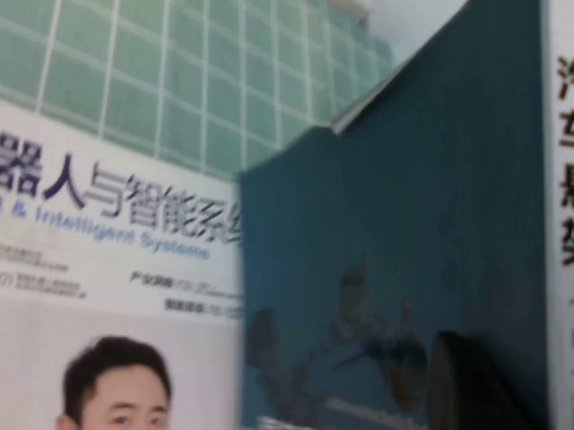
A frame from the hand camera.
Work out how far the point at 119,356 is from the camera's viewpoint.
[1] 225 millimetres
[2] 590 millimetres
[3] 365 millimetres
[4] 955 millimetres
[1]
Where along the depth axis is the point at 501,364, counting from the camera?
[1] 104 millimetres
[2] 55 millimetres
[1]
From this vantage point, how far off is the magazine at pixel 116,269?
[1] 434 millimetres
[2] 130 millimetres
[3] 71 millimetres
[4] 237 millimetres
[4]
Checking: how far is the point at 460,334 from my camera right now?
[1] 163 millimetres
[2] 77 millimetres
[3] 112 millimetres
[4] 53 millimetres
[3]
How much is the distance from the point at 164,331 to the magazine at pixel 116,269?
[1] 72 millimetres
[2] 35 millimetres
[2]
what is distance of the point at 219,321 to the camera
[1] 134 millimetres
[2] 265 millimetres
[2]
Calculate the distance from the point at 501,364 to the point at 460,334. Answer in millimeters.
11 millimetres
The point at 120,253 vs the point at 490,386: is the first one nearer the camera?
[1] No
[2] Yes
[1]
